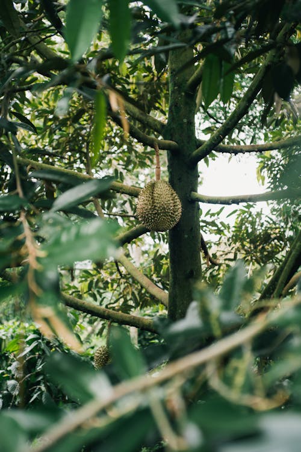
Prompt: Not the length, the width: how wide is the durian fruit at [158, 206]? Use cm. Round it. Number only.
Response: 18

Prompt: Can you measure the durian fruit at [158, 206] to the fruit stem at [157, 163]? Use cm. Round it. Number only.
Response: 19

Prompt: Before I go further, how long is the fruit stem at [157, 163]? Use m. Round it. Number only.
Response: 0.15

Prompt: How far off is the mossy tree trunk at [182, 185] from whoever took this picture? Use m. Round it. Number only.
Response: 2.88

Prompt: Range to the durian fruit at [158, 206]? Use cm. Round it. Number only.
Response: 279

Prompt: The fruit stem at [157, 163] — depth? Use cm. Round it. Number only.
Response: 285

